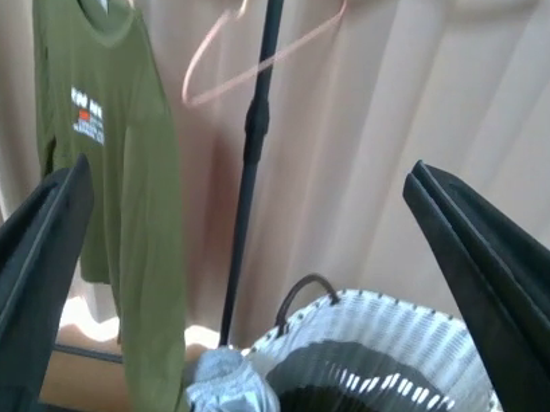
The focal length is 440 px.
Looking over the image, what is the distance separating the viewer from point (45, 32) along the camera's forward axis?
660mm

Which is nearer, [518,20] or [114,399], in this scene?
[518,20]

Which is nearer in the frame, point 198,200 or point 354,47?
point 354,47

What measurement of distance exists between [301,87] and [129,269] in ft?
1.39

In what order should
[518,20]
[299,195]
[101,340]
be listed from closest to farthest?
[518,20] < [299,195] < [101,340]

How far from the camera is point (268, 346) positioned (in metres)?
0.77

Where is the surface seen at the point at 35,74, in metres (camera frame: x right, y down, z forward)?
(-0.434, -0.240, 0.740)

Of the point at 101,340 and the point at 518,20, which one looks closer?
the point at 518,20

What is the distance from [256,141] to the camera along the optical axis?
59.9 centimetres

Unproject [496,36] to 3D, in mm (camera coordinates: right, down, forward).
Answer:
(337, -259, 701)

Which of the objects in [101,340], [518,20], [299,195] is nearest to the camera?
[518,20]

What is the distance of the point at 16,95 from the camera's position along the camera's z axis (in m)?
0.81

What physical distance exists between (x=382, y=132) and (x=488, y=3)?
0.802 ft

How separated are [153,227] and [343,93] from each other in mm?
425

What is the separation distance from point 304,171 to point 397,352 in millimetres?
468

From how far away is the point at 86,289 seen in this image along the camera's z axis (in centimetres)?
114.0

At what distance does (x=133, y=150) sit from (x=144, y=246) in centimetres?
12.5

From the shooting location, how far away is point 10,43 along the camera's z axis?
749 mm

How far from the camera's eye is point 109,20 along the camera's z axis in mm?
469

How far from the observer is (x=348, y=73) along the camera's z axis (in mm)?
735

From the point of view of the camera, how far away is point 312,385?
103.5 centimetres

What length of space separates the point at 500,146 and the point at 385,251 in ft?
1.02

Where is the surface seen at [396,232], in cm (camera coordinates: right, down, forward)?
(25.1, 5.7, 95.1)
